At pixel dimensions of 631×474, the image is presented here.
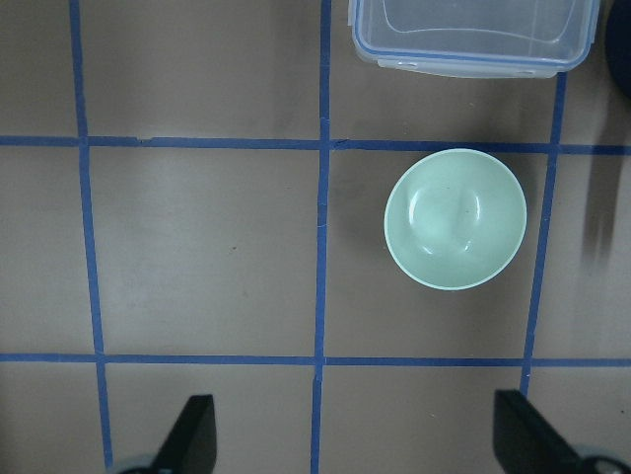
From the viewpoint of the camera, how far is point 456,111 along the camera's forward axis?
1.509 ft

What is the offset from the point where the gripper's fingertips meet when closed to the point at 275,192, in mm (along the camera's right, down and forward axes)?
(-55, -106, 312)

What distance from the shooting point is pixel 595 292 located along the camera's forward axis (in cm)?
50.2

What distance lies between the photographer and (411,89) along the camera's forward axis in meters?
0.46

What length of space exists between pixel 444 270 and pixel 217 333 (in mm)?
251

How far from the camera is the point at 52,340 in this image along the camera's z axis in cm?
49.9

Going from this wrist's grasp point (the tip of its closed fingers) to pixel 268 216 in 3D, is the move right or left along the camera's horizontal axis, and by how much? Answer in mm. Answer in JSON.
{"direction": "left", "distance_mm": 62}

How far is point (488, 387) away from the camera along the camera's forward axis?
1.719 ft

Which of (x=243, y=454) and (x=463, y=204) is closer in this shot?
(x=463, y=204)

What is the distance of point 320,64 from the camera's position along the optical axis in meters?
0.45

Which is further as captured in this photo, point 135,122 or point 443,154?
point 135,122

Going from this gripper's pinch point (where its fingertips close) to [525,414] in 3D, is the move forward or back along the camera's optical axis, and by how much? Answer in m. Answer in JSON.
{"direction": "back", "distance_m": 0.033}

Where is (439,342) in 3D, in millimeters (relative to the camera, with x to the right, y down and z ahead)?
(137, 115, 511)

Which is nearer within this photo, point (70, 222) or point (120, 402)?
point (70, 222)

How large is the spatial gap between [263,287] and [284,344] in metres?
0.07

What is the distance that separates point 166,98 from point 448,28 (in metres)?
0.28

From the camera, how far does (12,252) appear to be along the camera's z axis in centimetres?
47.9

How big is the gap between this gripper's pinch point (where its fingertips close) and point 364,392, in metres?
0.38

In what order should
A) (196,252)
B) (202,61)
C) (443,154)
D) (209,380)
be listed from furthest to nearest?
(209,380)
(196,252)
(202,61)
(443,154)

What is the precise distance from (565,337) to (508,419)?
0.44 metres

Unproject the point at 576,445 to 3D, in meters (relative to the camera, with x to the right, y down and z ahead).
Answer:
(0.309, 0.247, 0.542)

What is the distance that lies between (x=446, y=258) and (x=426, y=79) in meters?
0.18

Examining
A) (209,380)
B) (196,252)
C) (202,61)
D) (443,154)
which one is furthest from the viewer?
(209,380)

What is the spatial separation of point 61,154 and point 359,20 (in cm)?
31.9

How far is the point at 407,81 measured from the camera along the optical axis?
1.487 ft

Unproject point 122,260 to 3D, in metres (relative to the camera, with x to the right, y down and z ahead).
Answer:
(-0.205, 0.023, 0.483)

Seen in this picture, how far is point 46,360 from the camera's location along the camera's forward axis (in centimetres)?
50.5
